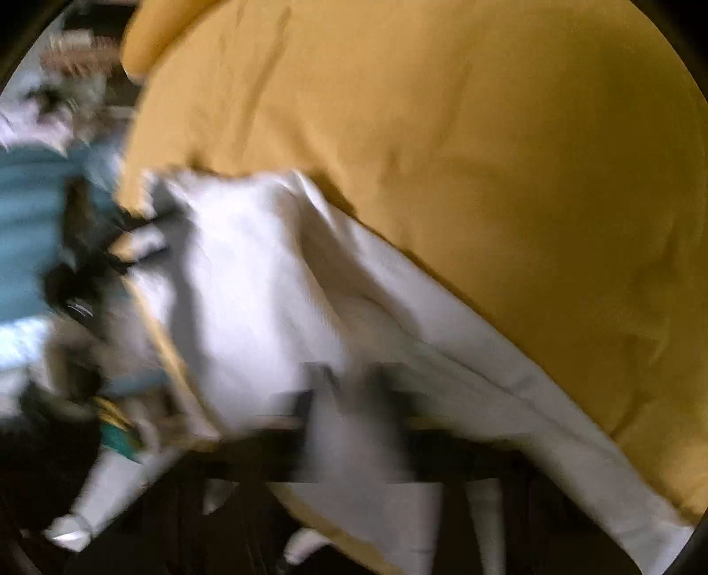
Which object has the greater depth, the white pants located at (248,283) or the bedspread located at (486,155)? white pants
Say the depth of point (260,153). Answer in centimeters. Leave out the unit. 18.2
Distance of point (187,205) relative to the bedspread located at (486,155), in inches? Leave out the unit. 9.3
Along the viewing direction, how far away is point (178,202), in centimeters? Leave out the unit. 21.3
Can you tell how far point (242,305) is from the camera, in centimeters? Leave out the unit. 16.4
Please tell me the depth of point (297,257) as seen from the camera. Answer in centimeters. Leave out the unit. 13.4
